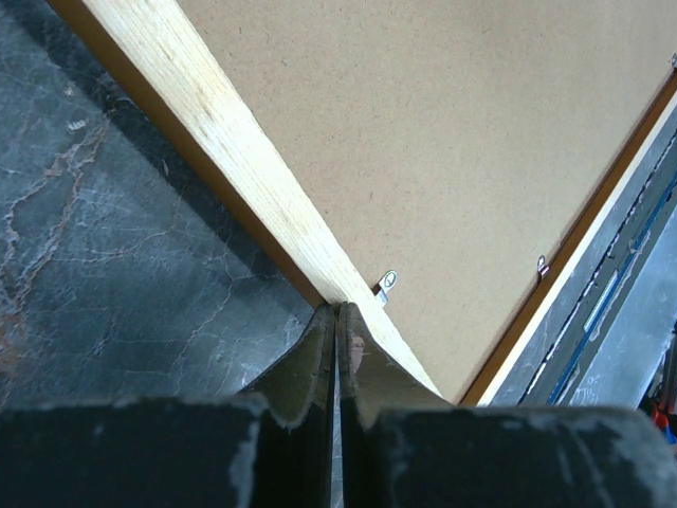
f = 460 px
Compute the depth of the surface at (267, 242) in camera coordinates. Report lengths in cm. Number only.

13.0

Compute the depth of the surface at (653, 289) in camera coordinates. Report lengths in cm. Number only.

57.5

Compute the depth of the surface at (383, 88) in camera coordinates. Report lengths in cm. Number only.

14.7

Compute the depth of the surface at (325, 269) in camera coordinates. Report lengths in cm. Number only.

13.6

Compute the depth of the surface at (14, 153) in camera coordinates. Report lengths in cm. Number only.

9.4

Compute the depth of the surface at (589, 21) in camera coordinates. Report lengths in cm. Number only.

23.1

